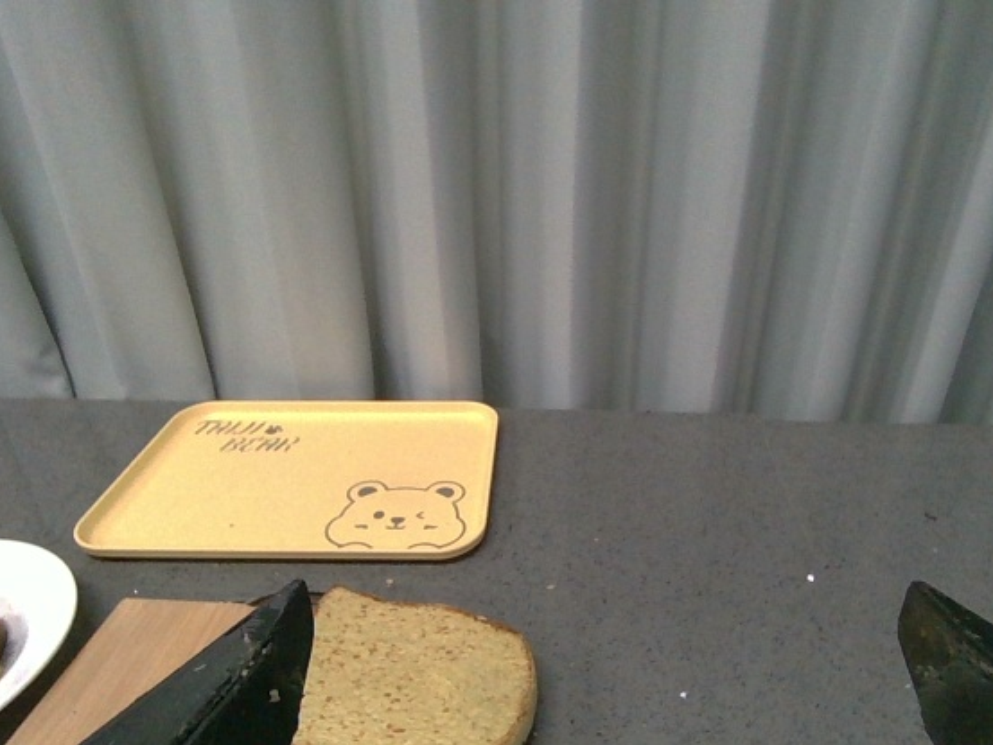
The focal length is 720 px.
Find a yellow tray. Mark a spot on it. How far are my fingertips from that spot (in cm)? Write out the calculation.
Where the fingertips would meet: pixel (588, 600), depth ~ 10.0 cm
Yellow tray: pixel (313, 480), depth ~ 61.9 cm
Ahead = object depth - fingertip depth = 61.9 - 10.0 = 51.9 cm
Right of the fingertips ~ -19.8 cm
Down from the fingertips ~ 1.3 cm
Straight-line distance = sqrt(ahead**2 + right**2 + down**2) = sqrt(51.9**2 + (-19.8)**2 + 1.3**2) = 55.6 cm
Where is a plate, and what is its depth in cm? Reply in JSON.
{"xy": [22, 582], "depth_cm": 46.1}
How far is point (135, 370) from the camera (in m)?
0.72
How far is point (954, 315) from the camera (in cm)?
65.3
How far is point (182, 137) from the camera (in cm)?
61.6
